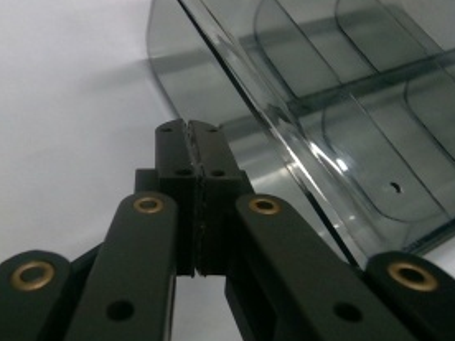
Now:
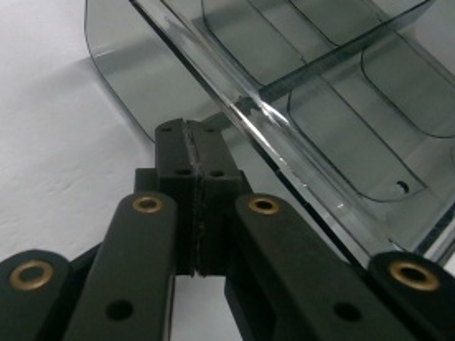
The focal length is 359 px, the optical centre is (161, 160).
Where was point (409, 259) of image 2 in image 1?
on the gripper
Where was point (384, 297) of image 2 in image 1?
on the gripper
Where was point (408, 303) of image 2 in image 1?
on the gripper
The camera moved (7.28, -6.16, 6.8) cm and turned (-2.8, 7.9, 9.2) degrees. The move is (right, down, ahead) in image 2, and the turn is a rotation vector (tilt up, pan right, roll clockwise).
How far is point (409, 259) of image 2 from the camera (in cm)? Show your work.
In image 1: it moves with the camera, so can't triangulate
Estimated depth ≈ 6.3 cm
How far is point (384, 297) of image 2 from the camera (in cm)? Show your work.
In image 1: it moves with the camera, so can't triangulate
Estimated depth ≈ 5.7 cm
